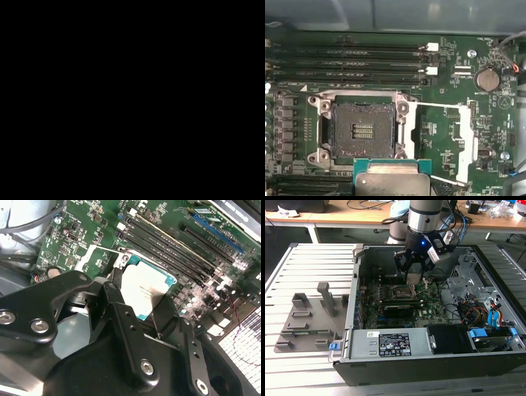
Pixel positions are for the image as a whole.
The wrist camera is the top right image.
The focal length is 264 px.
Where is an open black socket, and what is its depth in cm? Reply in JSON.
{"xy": [361, 129], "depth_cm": 24.6}
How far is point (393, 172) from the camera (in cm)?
14.6
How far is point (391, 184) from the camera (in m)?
0.145
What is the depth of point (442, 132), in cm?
24.9
